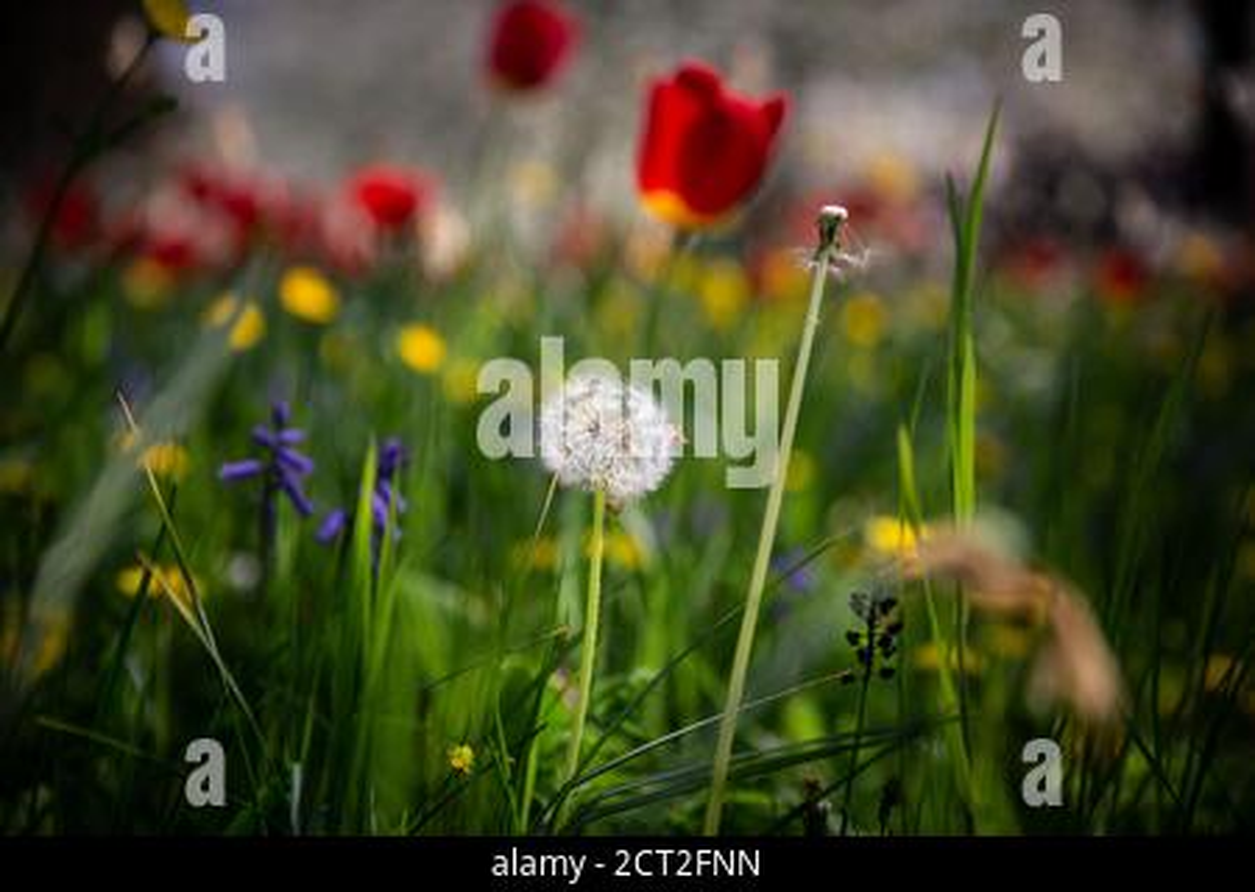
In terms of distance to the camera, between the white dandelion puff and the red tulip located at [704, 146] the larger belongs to the red tulip.
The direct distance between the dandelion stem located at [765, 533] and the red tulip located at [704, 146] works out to two hundred seventy millimetres.
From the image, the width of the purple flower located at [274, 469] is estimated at thirty-seven millimetres.
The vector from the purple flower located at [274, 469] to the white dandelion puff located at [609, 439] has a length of one hundred seventy-one millimetres.
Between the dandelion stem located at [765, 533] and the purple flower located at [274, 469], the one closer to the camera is the dandelion stem.
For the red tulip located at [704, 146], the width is sixty millimetres.
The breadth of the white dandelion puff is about forty-seven millimetres.
